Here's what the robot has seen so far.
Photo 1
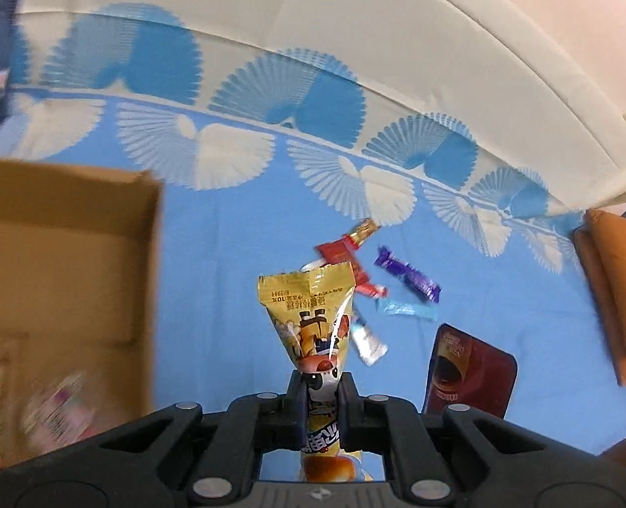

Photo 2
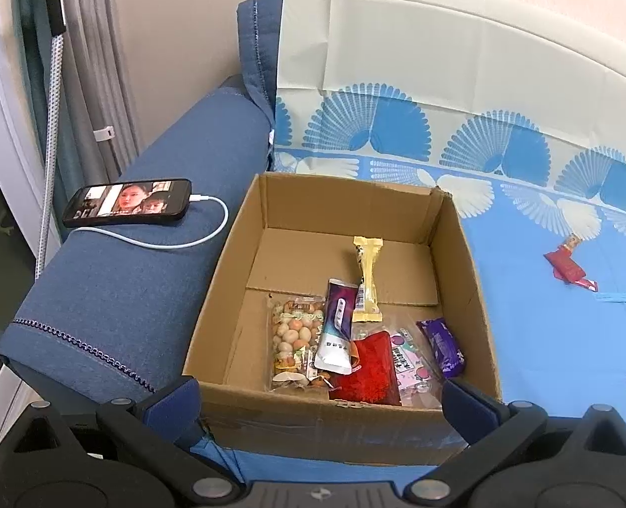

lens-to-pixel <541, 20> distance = 55.0 cm
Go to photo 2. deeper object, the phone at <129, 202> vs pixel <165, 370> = The phone at <129, 202>
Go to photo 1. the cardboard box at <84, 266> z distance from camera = 34.9 cm
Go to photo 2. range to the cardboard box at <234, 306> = 43.9 cm
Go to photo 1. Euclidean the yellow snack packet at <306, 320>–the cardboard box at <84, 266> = 32.5 cm
